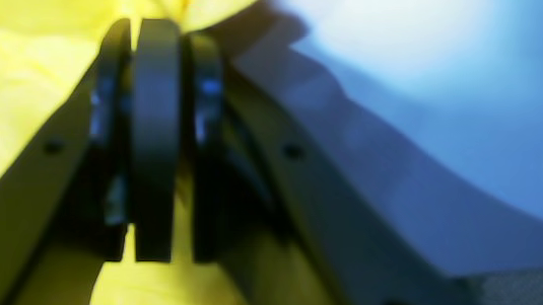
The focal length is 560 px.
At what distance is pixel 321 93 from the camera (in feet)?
0.391

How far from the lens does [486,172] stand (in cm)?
11.3

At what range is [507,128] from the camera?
4.30 inches

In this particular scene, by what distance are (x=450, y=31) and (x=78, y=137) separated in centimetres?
6.9

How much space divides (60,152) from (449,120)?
7.2 centimetres

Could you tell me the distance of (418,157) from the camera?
0.117 metres

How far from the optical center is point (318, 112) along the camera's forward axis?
12.1 cm

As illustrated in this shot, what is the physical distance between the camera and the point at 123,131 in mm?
91

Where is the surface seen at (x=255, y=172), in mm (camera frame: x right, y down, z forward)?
(-3, 3, 84)

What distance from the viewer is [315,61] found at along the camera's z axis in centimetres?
11.7

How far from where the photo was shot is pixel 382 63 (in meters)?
0.113

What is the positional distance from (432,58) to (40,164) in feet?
0.241

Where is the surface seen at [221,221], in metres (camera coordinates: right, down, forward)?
(-0.009, 0.012, 0.096)

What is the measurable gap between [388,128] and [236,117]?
0.124ft

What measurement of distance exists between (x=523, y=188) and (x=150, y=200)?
0.068 metres

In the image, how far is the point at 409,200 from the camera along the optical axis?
120mm

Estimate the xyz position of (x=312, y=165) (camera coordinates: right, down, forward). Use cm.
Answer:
(0.5, 0.2, 8.2)
